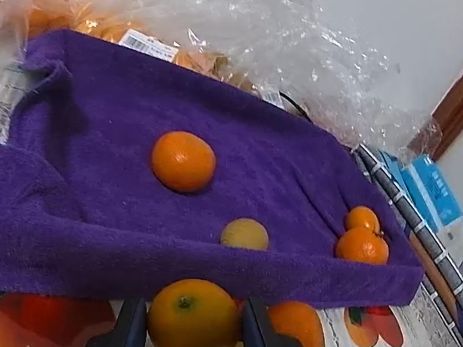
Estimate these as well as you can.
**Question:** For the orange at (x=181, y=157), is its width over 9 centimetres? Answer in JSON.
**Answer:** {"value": false}

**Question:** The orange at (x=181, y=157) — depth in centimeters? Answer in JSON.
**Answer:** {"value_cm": 21.0}

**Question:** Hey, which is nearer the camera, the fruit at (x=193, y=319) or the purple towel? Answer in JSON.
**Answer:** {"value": "fruit"}

